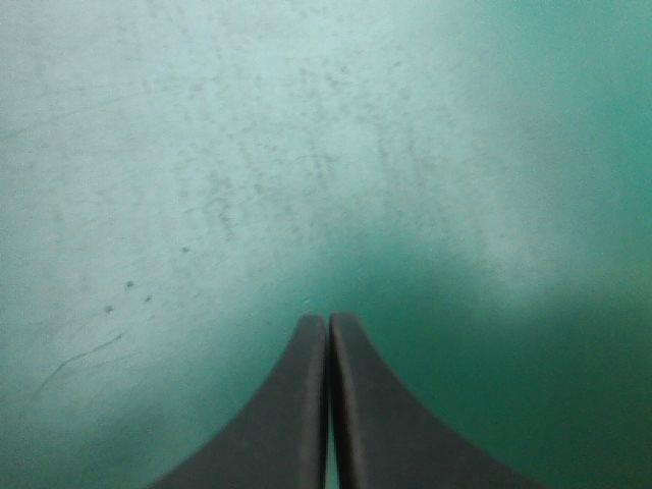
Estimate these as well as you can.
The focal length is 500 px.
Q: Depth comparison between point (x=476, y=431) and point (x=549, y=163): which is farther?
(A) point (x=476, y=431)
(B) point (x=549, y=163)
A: B
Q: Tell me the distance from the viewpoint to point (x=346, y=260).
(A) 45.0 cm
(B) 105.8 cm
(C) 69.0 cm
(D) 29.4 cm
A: D
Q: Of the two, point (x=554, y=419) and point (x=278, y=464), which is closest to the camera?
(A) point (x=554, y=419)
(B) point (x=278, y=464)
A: B
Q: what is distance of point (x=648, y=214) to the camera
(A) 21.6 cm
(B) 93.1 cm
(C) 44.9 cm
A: C
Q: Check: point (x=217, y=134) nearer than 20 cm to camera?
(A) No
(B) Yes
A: A
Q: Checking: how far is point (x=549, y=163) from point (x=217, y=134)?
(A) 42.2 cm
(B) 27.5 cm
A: B
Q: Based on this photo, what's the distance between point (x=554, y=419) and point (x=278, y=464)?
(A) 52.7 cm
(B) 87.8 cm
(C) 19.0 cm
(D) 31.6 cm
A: D
